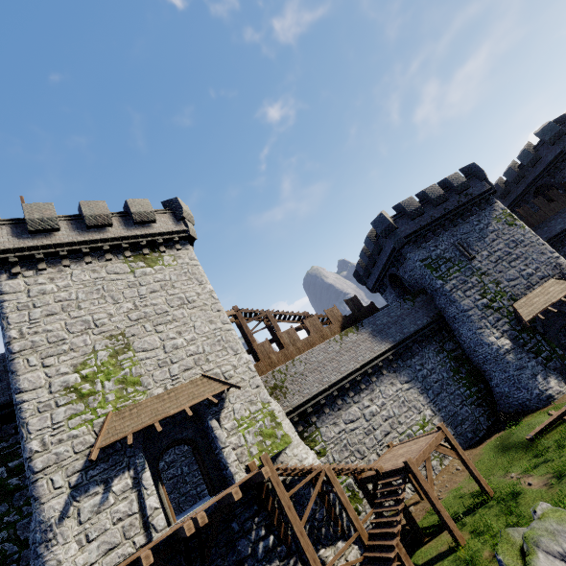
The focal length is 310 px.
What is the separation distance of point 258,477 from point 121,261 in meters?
13.4

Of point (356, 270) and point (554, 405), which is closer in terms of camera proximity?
point (554, 405)

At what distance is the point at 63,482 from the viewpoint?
11.6 metres

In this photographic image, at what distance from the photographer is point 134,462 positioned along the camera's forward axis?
12.7 meters

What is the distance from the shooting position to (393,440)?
1908 cm

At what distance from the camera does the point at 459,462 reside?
60.4 ft

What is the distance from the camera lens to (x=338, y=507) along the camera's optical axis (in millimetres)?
14508

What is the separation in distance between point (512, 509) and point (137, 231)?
22.6 meters

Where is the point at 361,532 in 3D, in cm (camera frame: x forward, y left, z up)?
(1252, -315, -1003)

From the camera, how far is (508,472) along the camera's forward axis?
48.8 ft

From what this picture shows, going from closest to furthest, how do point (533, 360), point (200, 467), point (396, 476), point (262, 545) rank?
point (262, 545) → point (396, 476) → point (200, 467) → point (533, 360)

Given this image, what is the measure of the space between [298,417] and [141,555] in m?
10.6

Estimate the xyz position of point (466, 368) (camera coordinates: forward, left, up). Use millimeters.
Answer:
(22500, -13544, -6314)

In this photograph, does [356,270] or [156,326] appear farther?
[356,270]

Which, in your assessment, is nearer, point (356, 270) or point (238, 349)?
point (238, 349)

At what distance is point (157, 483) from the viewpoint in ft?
42.9

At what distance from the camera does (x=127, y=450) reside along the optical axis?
1281cm

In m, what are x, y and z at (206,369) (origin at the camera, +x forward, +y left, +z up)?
(16.04, 3.93, -4.46)

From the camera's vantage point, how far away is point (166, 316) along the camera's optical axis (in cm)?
1693

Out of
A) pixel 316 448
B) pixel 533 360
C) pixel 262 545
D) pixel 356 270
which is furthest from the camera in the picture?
pixel 356 270

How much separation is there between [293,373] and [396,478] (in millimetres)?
8170

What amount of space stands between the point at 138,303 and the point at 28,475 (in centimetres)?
799

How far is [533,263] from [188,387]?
26.4 meters
